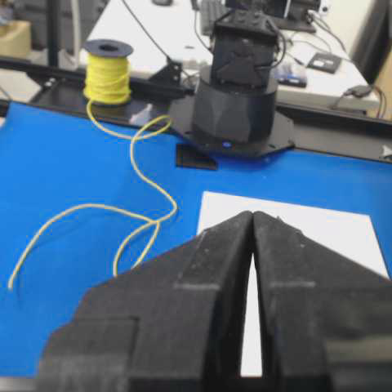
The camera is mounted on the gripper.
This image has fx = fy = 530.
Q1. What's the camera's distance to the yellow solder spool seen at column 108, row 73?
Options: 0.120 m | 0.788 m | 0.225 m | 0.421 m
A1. 0.788 m

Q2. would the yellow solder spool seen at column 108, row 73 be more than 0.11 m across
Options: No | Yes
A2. No

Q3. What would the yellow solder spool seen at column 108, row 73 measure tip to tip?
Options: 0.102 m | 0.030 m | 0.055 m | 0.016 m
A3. 0.102 m

